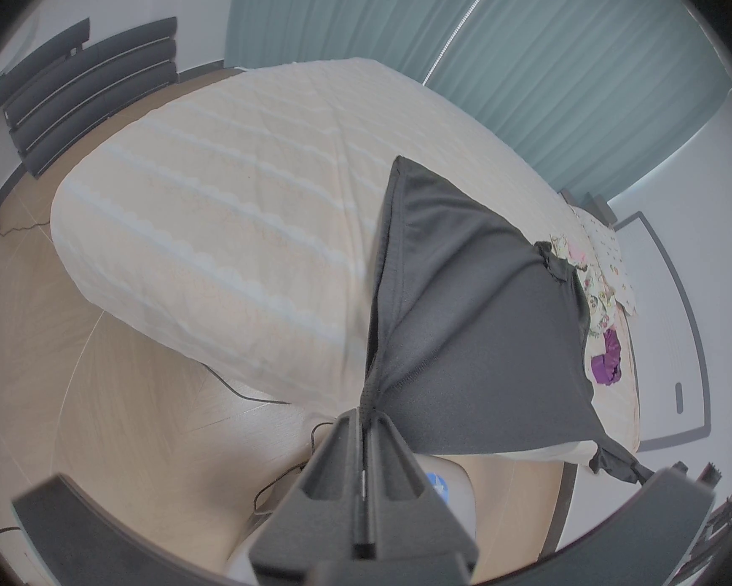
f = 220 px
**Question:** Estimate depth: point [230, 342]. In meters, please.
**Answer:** 0.182

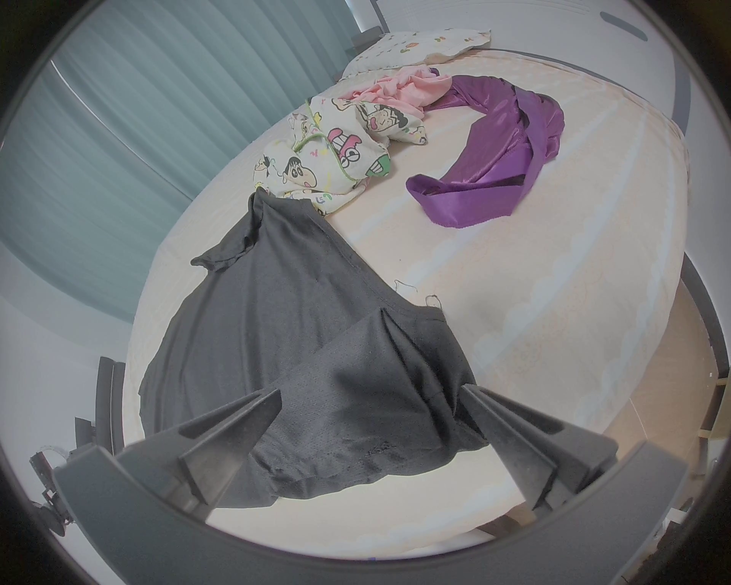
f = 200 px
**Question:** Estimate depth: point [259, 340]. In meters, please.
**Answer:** 0.181

